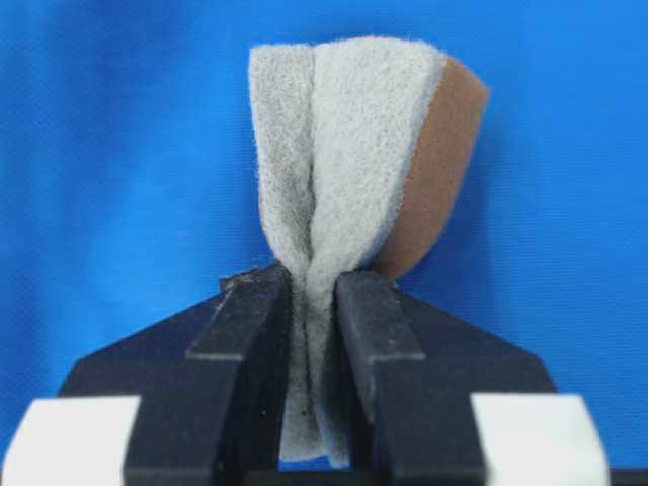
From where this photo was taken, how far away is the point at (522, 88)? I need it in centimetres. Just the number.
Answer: 17.1
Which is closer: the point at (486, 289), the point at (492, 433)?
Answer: point at (492, 433)
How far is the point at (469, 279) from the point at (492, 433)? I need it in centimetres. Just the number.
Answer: 9.8
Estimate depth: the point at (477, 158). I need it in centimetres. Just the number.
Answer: 17.0
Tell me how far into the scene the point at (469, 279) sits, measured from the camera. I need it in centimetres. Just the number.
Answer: 16.5
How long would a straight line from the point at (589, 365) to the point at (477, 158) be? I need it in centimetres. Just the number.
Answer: 5.8
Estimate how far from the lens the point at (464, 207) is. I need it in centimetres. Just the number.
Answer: 16.8
